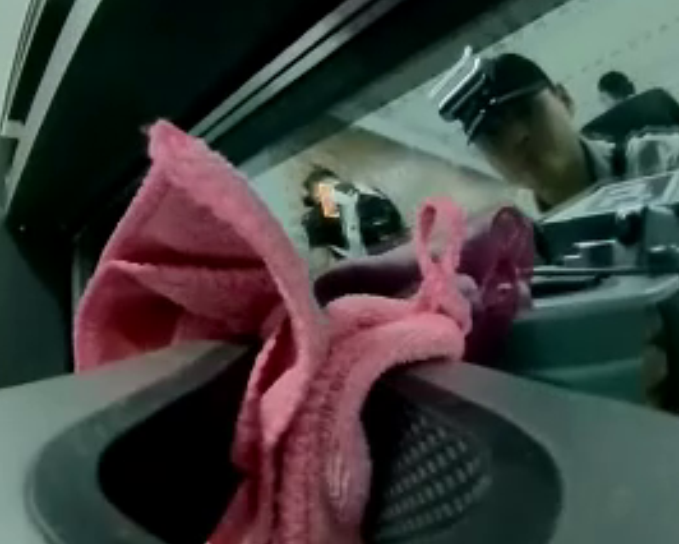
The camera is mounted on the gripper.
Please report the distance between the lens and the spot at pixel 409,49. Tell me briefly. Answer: About 16.0 cm.
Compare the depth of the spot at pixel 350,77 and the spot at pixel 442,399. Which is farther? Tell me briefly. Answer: It would be the spot at pixel 350,77.
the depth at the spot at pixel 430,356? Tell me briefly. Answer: 10.0 cm or so.
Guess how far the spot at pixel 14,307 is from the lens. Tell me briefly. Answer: The spot at pixel 14,307 sits about 34.0 cm away.
